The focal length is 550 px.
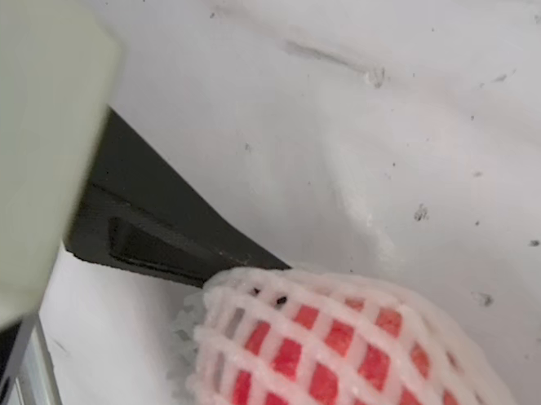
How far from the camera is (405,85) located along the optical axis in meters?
0.170

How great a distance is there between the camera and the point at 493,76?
0.154 m

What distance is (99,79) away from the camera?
66 mm

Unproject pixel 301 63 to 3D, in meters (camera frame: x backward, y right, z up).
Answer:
(-0.197, 0.013, 0.043)

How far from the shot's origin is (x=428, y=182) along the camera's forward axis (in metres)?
0.157

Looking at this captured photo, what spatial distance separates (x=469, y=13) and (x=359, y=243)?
0.232 ft

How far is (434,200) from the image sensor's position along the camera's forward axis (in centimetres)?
15.5

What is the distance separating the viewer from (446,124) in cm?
15.9

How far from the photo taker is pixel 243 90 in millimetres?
210

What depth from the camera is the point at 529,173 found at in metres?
0.141

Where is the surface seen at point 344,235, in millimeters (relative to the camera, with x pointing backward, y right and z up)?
(-170, 24, -10)

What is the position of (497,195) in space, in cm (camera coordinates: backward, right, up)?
(-14.4, 6.3, 0.2)

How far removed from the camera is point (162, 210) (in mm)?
129
